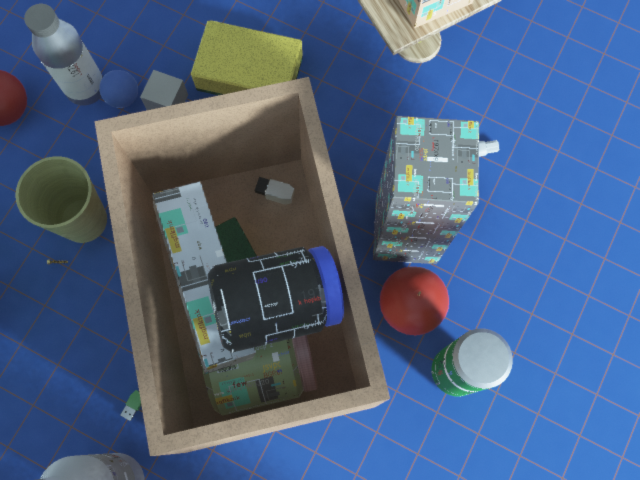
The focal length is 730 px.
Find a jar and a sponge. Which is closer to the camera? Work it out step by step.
Jar: at (275, 297), depth ≈ 59.7 cm
Sponge: at (243, 59), depth ≈ 82.9 cm
Depths: 59.7 < 82.9
Closer: jar
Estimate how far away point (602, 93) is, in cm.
86.4
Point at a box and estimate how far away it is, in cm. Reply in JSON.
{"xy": [425, 188], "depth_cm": 60.1}
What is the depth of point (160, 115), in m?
0.668
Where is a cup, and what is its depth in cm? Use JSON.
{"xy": [61, 199], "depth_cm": 80.1}
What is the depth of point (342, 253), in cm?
63.5
